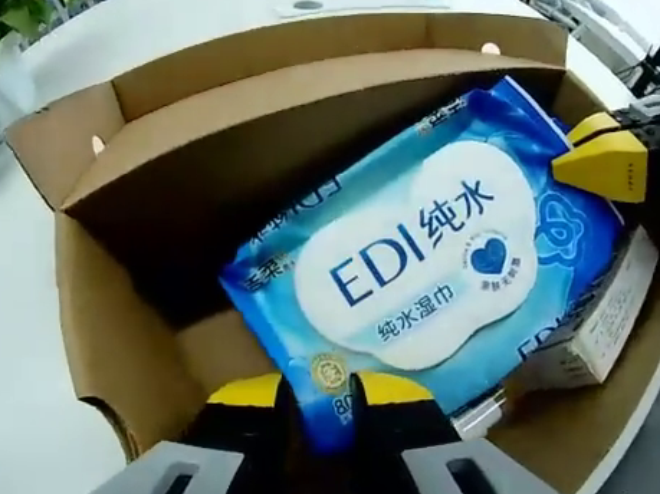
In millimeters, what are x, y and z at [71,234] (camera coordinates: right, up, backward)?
(-86, 4, -74)

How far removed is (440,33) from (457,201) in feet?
0.751

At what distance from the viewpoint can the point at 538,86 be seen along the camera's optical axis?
0.138 m

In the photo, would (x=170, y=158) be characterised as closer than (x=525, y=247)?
Yes

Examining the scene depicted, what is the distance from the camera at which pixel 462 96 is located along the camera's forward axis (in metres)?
0.116

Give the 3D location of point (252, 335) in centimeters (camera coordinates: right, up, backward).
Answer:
(-3.8, -4.4, -14.3)

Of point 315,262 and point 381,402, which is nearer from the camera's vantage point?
point 381,402

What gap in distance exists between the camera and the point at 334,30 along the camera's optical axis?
0.209 metres

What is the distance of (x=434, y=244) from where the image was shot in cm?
11.3

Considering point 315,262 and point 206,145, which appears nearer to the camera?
point 206,145

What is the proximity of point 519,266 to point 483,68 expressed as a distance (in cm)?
9.3

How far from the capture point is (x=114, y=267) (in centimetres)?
9.6

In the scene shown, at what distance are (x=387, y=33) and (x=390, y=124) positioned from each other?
7.37 inches

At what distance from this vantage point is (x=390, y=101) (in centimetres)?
10.5

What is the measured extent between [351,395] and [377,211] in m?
0.072

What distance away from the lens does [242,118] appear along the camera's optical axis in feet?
0.290

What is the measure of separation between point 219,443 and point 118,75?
0.766 feet

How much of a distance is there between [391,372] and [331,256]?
0.167ft

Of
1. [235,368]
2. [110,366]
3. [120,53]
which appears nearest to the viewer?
[110,366]

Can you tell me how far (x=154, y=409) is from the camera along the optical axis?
0.078 meters

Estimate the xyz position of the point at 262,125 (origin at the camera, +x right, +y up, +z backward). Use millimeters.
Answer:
(-22, 39, -90)

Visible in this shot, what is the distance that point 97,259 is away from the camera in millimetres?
85

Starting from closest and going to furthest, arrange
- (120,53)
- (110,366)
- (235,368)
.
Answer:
(110,366), (235,368), (120,53)
